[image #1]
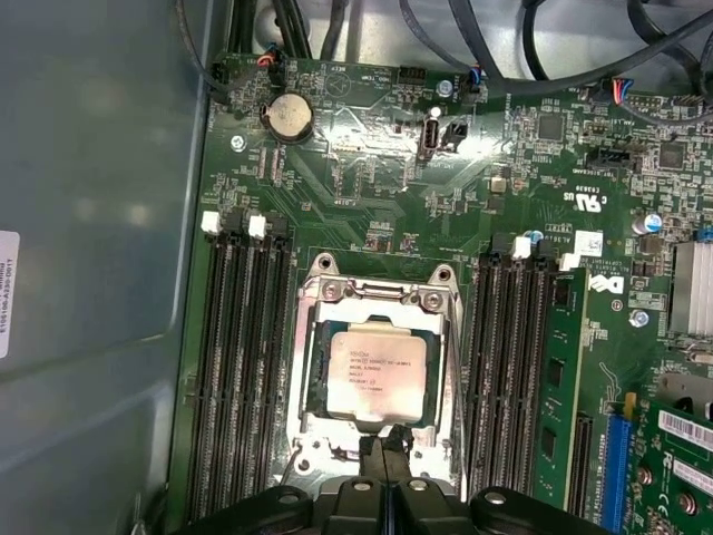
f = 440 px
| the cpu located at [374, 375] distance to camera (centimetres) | 19.7 |
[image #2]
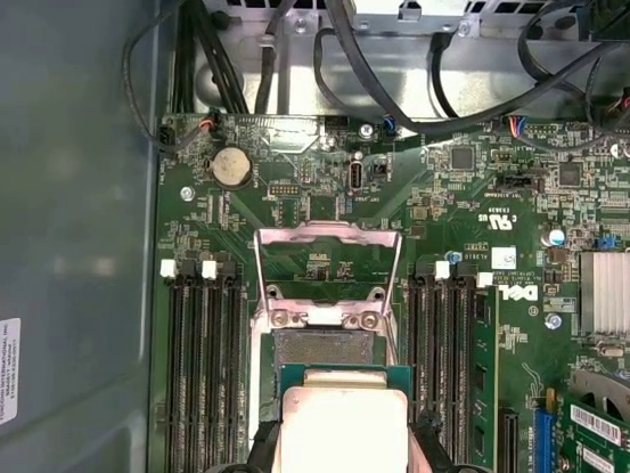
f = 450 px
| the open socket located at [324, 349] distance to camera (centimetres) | 23.2 |
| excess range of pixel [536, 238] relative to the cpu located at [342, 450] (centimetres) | 9.6 |
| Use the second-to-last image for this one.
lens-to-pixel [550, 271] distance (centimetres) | 19.8 |
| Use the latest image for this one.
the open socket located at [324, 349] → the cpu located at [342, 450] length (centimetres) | 9.0 |
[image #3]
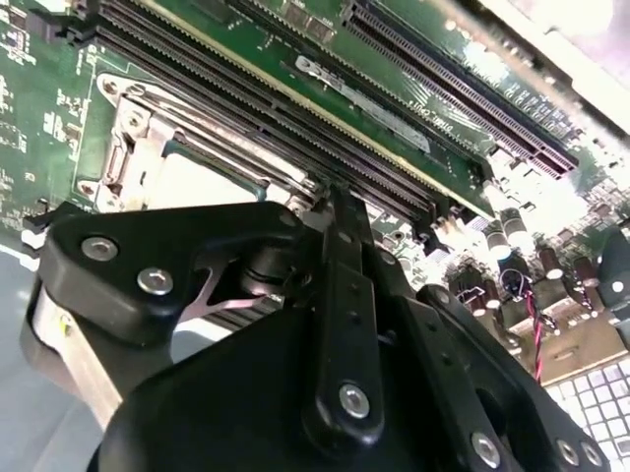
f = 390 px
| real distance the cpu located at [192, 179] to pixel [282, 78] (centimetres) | 7.0 |
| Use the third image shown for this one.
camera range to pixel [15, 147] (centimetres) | 16.5 |
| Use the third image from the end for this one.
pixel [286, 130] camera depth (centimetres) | 20.4 |
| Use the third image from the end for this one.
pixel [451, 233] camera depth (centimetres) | 20.7 |
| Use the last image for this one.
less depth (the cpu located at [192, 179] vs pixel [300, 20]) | pixel [300, 20] |
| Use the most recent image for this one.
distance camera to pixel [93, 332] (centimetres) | 7.1 |
